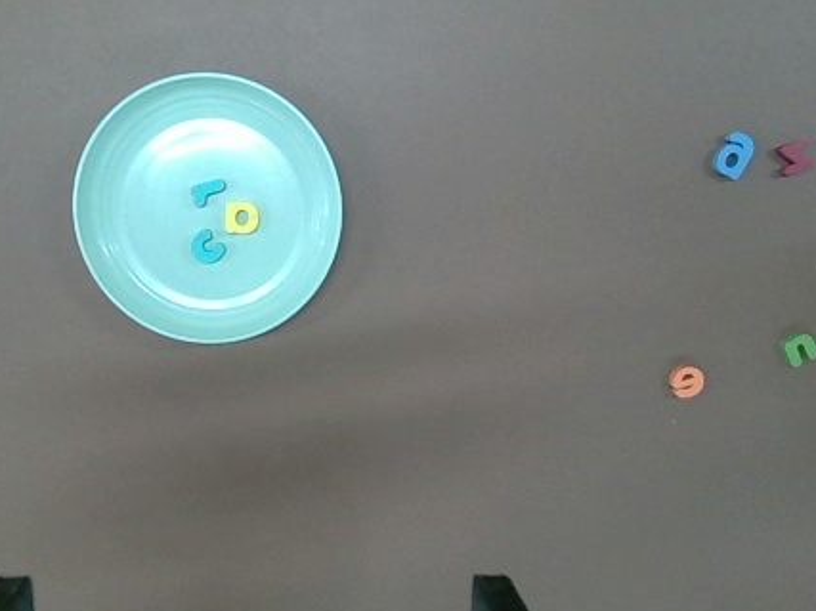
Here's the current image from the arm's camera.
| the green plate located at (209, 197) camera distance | 559 millimetres |
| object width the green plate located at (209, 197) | 196 millimetres |
